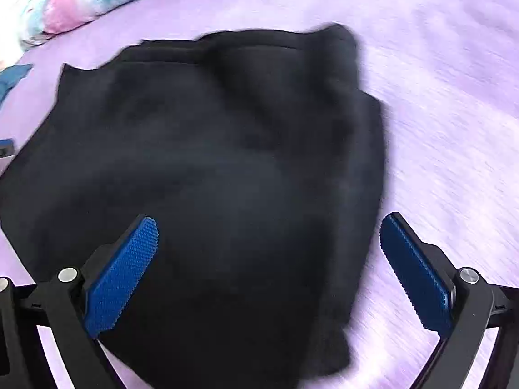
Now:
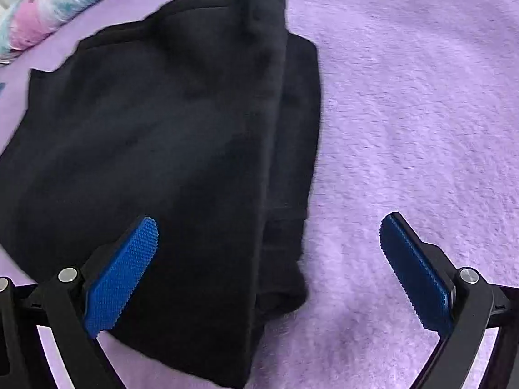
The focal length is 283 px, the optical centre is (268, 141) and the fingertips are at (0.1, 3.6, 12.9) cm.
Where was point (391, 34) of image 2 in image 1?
[457, 103]
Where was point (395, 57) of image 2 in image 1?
[459, 131]
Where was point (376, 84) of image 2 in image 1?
[439, 159]
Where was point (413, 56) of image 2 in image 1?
[477, 133]
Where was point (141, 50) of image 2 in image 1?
[194, 75]
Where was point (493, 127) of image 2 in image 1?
out of view
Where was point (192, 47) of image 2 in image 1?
[254, 86]
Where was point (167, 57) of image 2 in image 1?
[223, 91]
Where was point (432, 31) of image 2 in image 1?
[496, 107]
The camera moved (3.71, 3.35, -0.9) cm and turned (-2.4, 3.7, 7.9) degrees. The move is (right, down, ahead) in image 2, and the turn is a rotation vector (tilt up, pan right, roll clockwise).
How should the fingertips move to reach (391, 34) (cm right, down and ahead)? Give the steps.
Match in image 1: (457, 103)
Lens distortion: too large to triangulate
Estimated depth ≈ 23.1 cm
Right of the camera ≈ 11.4 cm
Down from the camera ≈ -9.9 cm
From the fingertips = (right, down, depth) - fingertips = (11.4, -9.9, 23.1) - (0.1, 3.6, 12.9) = (11.3, -13.5, 10.2) cm
Between the fingers? no
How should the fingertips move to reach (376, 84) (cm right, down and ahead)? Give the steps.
Match in image 1: (439, 159)
Lens distortion: too large to triangulate
Estimated depth ≈ 20.9 cm
Right of the camera ≈ 8.5 cm
Down from the camera ≈ -4.5 cm
From the fingertips = (right, down, depth) - fingertips = (8.5, -4.5, 20.9) - (0.1, 3.6, 12.9) = (8.4, -8.1, 8.0) cm
Between the fingers? no
